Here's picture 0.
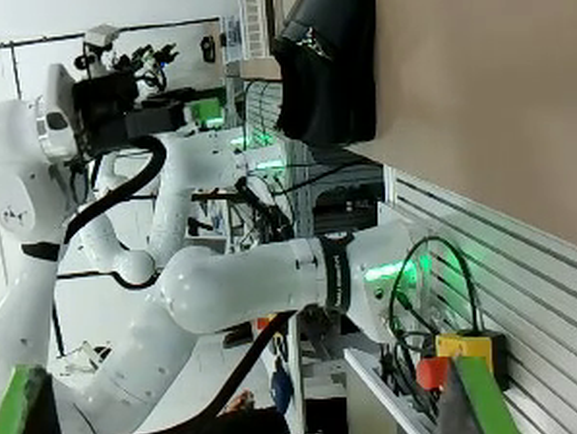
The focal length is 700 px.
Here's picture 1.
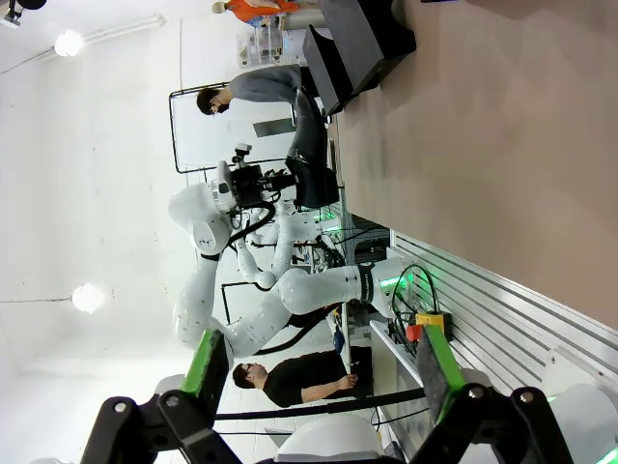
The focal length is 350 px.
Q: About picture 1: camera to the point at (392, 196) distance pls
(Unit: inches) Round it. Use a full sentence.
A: Measured from the camera, the point at (392, 196) is 29 inches away.
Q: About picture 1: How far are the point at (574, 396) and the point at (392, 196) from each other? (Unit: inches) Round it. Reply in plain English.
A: Straight-line distance, the point at (574, 396) to the point at (392, 196): 21 inches.
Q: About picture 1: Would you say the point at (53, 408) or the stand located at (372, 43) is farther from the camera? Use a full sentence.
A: From the camera's viewpoint, the farther of the point at (53, 408) and the stand located at (372, 43) is the point at (53, 408).
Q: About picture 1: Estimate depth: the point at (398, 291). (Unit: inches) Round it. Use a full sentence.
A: The distance between the camera and the point at (398, 291) comes out to 41 inches.
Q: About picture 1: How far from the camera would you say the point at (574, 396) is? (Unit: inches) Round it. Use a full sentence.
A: From where the picture was taken, the point at (574, 396) is about 13 inches away.
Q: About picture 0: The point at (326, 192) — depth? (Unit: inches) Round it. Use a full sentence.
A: Measured from the camera, the point at (326, 192) is 84 inches away.
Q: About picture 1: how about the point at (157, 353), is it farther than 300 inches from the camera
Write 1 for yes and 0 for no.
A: 0
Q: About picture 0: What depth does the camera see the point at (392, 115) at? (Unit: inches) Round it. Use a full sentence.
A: The distance between the camera and the point at (392, 115) comes out to 29 inches.
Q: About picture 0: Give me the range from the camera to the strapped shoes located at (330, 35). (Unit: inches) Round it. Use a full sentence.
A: From the look of it, the strapped shoes located at (330, 35) are 30 inches from the camera.
